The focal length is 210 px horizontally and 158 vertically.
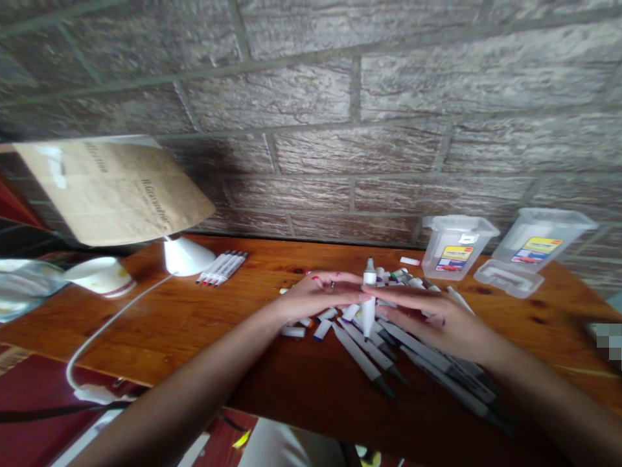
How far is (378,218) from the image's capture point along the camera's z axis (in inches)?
18.02

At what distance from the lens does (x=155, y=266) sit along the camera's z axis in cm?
51.1

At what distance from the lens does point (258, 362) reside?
9.95 inches

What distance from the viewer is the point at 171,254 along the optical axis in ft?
1.444

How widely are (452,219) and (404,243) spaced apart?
15.9 cm

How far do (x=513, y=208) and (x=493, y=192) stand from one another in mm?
62

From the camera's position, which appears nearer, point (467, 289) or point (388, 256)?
point (467, 289)

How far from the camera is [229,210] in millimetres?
566

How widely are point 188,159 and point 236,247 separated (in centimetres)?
28.8

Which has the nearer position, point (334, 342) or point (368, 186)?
point (334, 342)

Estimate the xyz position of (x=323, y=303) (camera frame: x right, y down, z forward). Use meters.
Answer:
(0.016, 0.115, 0.252)

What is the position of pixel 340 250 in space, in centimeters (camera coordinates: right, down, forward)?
(7.4, 5.6, 50.6)

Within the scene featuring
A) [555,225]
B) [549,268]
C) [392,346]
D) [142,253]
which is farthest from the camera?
[142,253]

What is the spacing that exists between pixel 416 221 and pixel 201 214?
42.3 cm

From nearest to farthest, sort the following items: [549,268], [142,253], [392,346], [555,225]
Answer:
[392,346] < [555,225] < [549,268] < [142,253]

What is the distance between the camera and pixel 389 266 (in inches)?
16.96

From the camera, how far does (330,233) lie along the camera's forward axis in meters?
0.527

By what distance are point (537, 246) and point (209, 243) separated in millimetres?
696

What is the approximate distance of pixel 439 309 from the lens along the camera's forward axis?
207 millimetres

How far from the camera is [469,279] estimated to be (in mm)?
371

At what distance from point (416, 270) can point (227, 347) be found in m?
0.358

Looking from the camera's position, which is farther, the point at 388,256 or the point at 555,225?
the point at 388,256

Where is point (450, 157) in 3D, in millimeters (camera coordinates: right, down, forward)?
(234, -168, 335)
